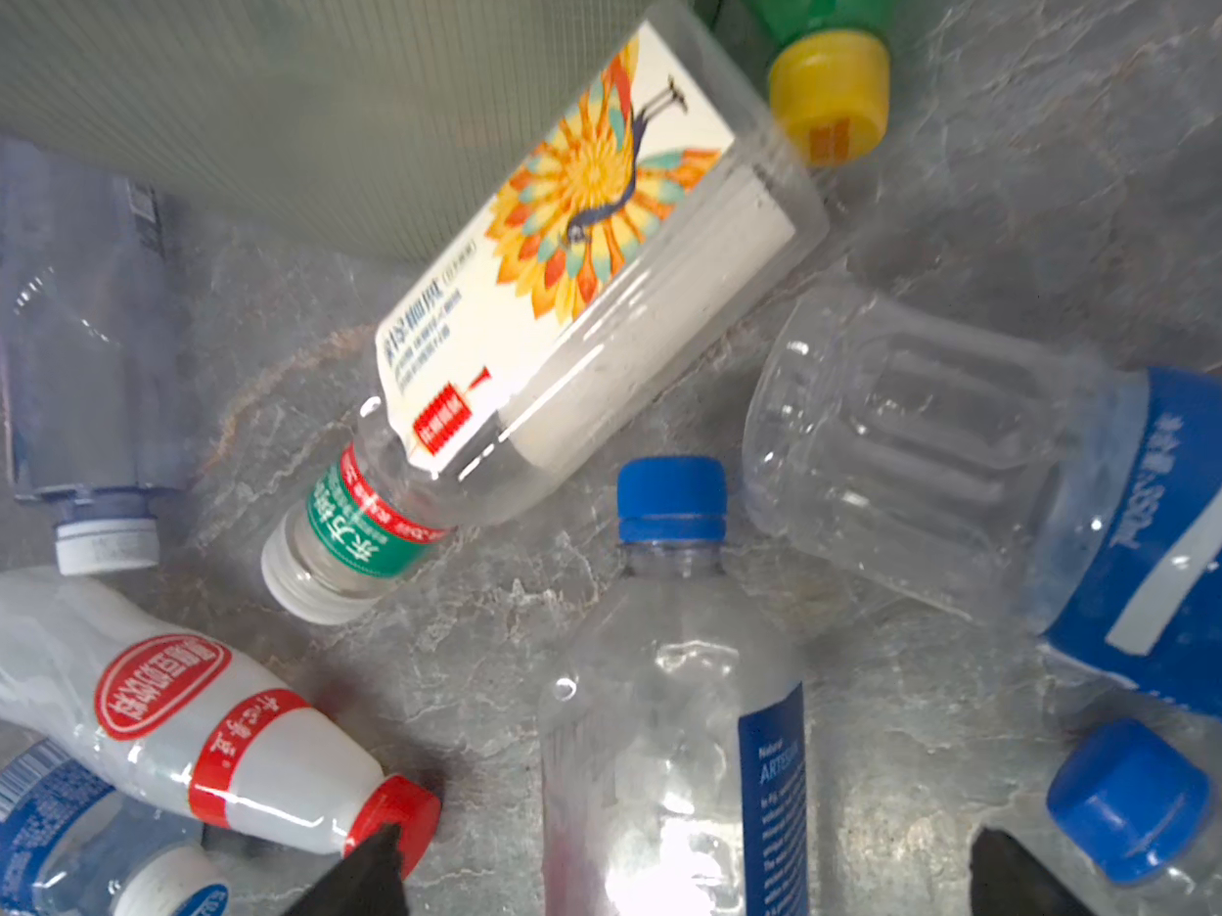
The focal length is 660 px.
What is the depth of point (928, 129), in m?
0.195
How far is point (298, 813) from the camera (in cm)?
22.8
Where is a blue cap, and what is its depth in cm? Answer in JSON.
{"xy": [1128, 798], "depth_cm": 14.2}
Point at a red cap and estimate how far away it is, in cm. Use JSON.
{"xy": [417, 818], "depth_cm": 23.4}
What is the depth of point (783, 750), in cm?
16.6
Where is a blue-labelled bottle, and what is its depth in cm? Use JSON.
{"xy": [1219, 545], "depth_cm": 11.5}
